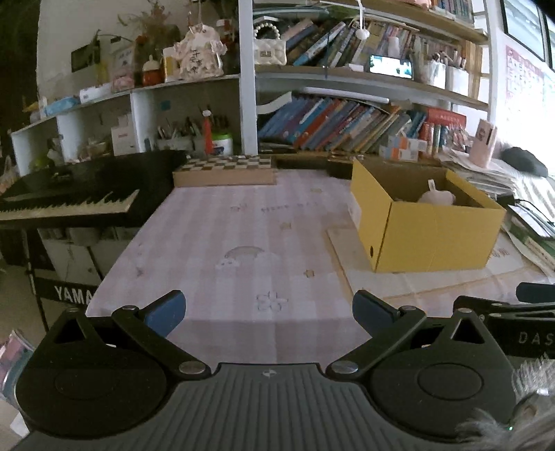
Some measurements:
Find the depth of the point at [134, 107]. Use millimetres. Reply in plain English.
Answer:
I'd say 754 mm.
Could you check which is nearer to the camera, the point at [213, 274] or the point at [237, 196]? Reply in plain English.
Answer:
Should be the point at [213, 274].
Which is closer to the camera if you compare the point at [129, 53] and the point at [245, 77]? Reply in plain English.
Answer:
the point at [245, 77]
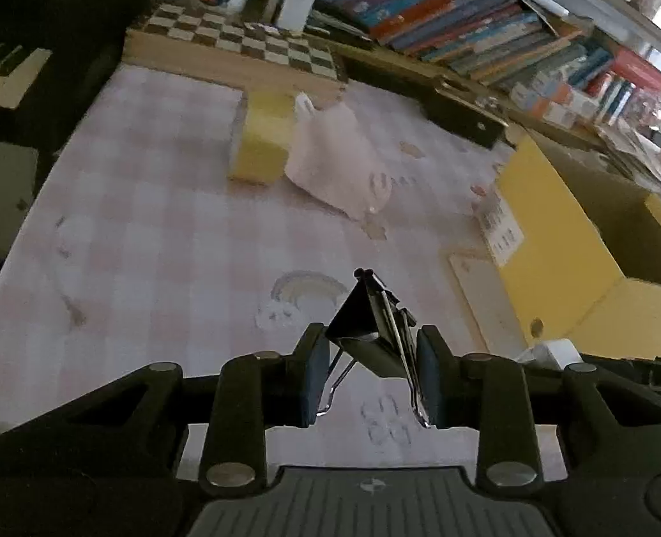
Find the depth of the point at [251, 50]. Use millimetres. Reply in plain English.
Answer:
I'd say 538 mm.
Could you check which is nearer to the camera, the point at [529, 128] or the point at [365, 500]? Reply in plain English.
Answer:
Should be the point at [365, 500].
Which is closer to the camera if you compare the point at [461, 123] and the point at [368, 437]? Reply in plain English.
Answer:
the point at [368, 437]
